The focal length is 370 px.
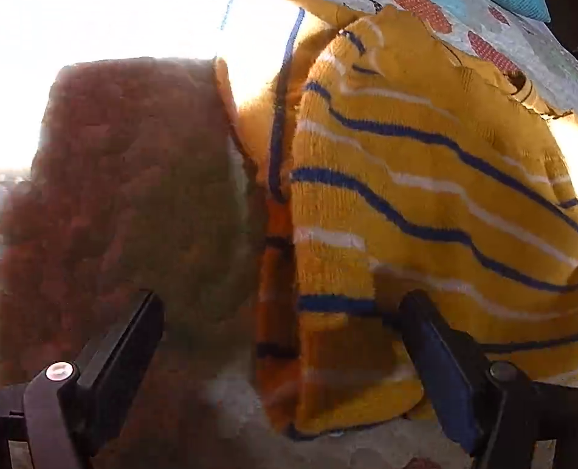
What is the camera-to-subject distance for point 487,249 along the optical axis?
154mm

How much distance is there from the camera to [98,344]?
83 millimetres

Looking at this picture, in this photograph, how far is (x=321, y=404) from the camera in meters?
0.10

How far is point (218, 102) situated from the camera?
0.567 ft

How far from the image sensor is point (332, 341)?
0.357 feet

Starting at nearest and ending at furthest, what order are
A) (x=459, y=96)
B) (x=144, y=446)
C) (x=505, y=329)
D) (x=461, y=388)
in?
(x=461, y=388) → (x=144, y=446) → (x=505, y=329) → (x=459, y=96)

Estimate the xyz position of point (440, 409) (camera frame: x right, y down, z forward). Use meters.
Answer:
(0.038, 0.045, 0.082)

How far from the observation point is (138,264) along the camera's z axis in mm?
128

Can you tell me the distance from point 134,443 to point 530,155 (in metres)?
0.28

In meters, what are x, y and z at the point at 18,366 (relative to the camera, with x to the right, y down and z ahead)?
(-0.088, 0.047, 0.095)

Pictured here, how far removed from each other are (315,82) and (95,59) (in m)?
0.11

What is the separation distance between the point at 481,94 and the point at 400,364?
18.7 centimetres

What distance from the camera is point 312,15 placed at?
0.20m

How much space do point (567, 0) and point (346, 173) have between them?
292.3 cm

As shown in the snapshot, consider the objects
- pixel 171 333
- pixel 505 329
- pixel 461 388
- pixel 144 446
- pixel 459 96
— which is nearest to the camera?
pixel 461 388

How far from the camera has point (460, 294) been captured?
13.7 cm

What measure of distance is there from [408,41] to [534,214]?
120 mm

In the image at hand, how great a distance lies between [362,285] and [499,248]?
87 mm

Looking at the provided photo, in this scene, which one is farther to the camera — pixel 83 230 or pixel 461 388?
pixel 83 230

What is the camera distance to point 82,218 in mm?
126

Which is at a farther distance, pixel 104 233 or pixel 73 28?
pixel 73 28

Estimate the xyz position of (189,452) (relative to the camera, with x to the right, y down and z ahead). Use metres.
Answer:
(-0.032, 0.073, 0.106)

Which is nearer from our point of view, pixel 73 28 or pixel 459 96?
pixel 73 28
